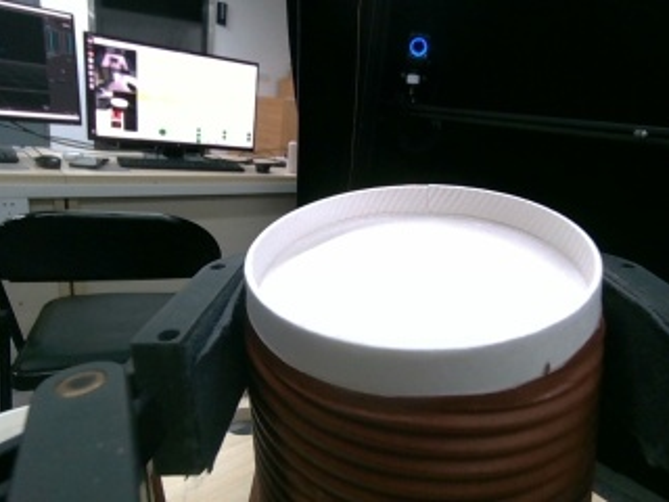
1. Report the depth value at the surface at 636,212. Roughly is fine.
39 inches.
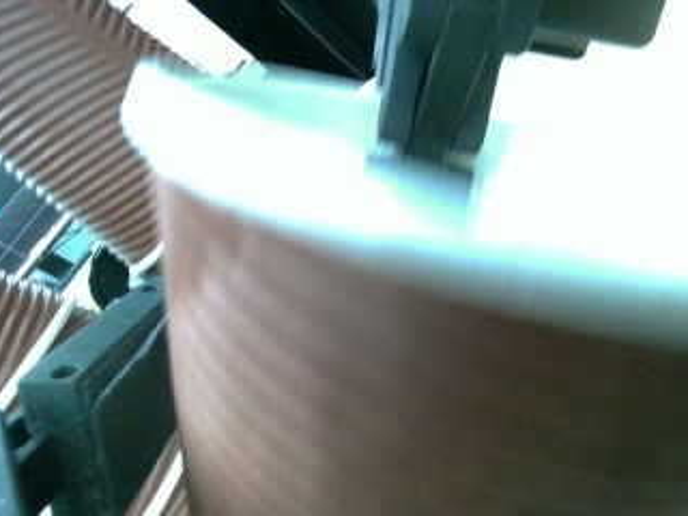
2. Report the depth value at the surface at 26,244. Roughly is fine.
68 inches.
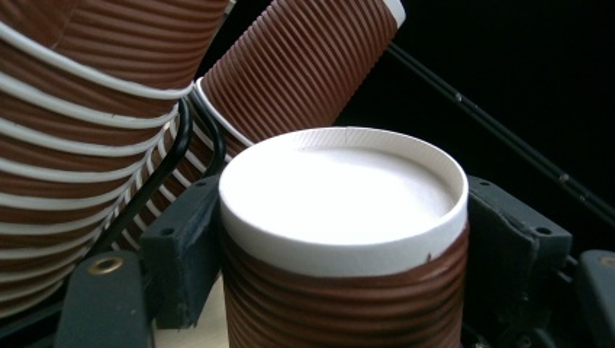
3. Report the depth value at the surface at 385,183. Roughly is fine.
3 inches.
